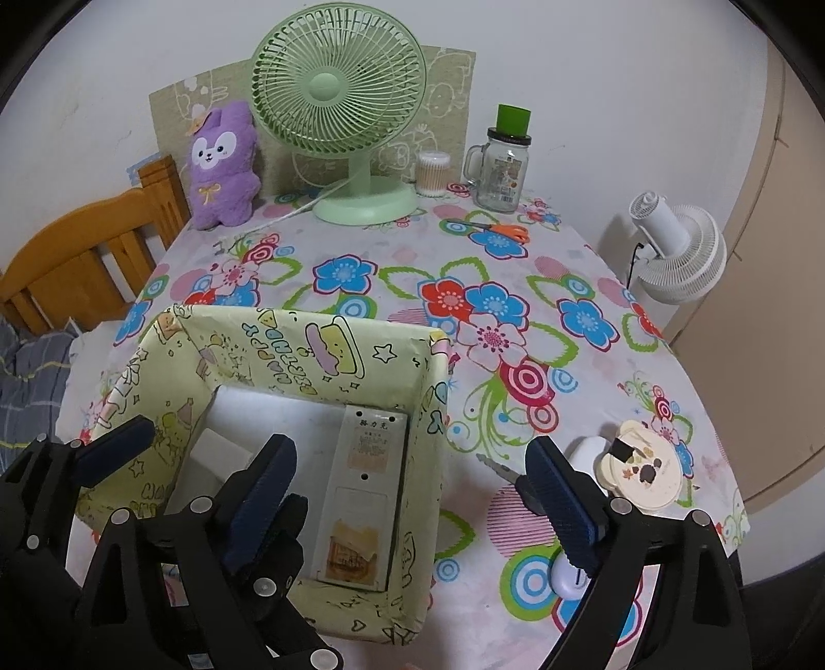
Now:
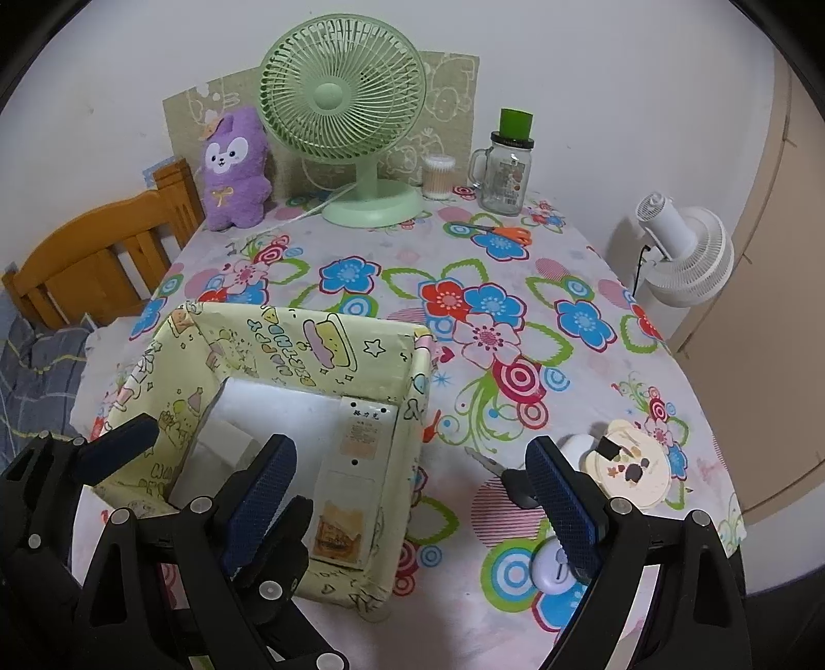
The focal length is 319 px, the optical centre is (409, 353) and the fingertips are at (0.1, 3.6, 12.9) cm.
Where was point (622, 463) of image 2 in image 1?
[636, 465]
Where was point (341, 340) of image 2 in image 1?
[348, 345]
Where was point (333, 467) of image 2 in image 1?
[341, 482]
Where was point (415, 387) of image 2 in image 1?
[437, 397]
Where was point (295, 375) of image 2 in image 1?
[295, 383]
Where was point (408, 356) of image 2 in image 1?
[421, 361]
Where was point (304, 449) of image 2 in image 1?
[306, 461]
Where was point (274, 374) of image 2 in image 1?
[271, 382]
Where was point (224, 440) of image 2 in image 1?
[218, 455]
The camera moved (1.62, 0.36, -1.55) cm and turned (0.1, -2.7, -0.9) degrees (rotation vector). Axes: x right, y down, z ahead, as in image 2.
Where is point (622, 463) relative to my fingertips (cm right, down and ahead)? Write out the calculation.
In image 1: (636, 465)
Lens distortion: too large to triangulate
Depth by eye ~ 19.0 cm
Right of the camera ~ 16.0 cm
Down from the camera ~ 8.3 cm
From the fingertips = (right, down, depth) - fingertips = (16.0, 8.3, 19.0) - (0.1, 3.6, 12.9) = (15.9, 4.7, 6.1) cm
Would the fingertips close on that exact spot? no
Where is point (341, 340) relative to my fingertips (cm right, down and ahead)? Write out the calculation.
In image 1: (348, 345)
Lens distortion: small
Corrected for the turn = (348, 345) rotated by (-0.1, 2.7, 0.9) degrees = (364, 345)
Disparity in x = 364 - 341 = 23 px
Pixels from centre = 364 - 409 = -45 px
Depth = (focal length * move right - pixels from centre * move ahead) / disparity = (319 * 1.62 - (-45) * (-1.55)) / 23 = (516.78 - 69.75) / 23 = 447.03 / 23 = 19.4 cm
Right of the camera = (x - centre x) * depth / focal length = (341 - 409) * 19.4 / 319 = -4.1 cm
Down from the camera = (y - centre y) * depth / focal length = (340 - 353) * 19.4 / 319 = -0.8 cm
From the fingertips = (right, down, depth) - fingertips = (-4.1, -0.8, 19.4) - (0.1, 3.6, 12.9) = (-4.2, -4.4, 6.5) cm
Would the fingertips close on that exact spot? no
